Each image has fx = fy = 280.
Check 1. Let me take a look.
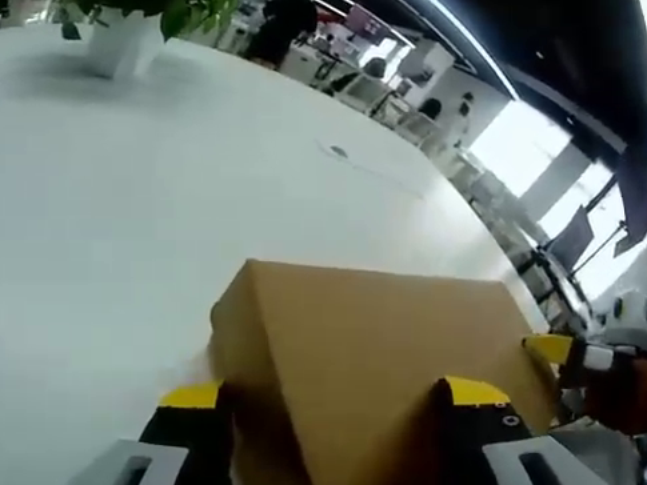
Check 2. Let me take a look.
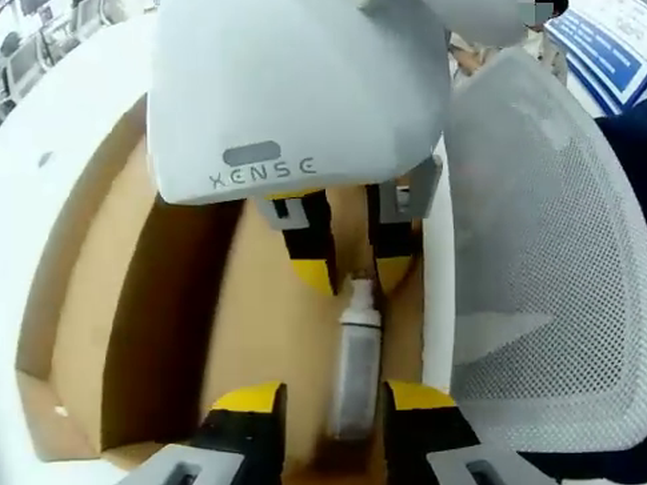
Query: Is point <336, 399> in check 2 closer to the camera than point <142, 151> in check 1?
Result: yes
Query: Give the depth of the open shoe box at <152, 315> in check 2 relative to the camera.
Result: 14.6 cm
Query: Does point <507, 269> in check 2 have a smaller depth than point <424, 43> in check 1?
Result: yes
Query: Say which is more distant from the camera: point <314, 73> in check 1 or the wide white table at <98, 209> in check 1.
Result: point <314, 73> in check 1
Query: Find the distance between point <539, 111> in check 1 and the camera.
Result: 376.3 cm
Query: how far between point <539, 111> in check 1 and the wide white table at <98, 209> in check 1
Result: 613.1 cm
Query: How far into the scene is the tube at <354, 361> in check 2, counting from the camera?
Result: 16.9 cm
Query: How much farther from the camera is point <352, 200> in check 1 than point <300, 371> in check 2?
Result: 24.0 cm
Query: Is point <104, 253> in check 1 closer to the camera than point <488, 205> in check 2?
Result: yes
